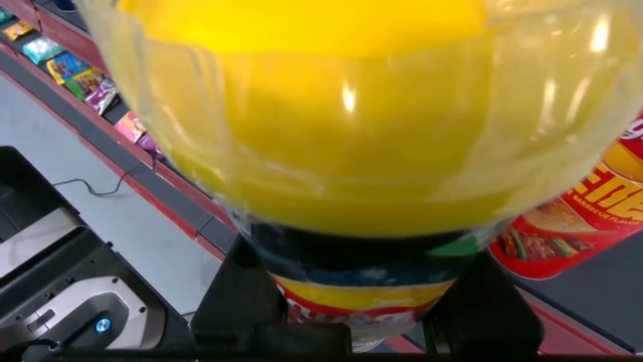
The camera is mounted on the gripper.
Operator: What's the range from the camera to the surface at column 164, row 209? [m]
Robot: 1.271 m.
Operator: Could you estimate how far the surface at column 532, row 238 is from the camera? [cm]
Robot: 21.8 cm.
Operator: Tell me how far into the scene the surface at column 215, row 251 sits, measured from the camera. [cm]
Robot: 117.7 cm.
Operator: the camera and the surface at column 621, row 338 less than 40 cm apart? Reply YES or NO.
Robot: YES.
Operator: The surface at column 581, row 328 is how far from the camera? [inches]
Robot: 9.4 in.
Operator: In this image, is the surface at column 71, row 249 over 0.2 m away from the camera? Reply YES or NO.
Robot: YES.
